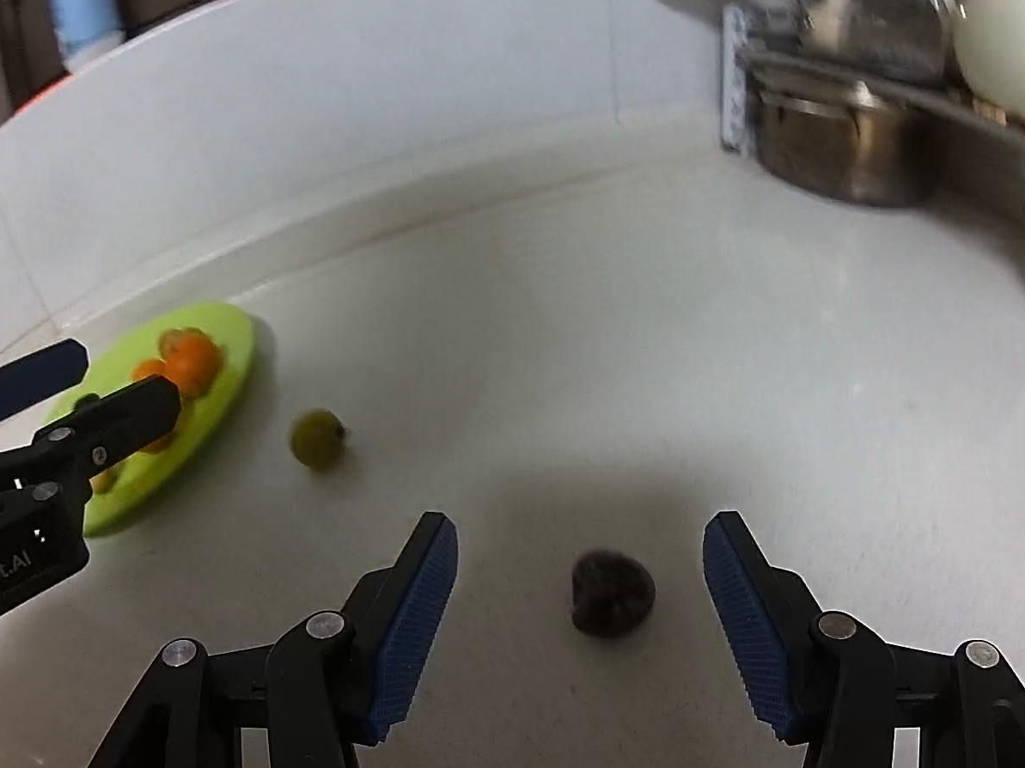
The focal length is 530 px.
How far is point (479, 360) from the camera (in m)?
0.29
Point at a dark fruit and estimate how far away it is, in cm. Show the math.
Pixel: (612, 594)
Endpoints: (571, 594), (655, 594)
Size in the image = 655 - 571 = 84 px
Physical size ≈ 2.7 cm
Depth = focal length · physical size / size in the image = 530 · 2.7 / 84 = 17.0 cm
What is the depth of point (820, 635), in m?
0.07
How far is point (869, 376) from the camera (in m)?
0.26
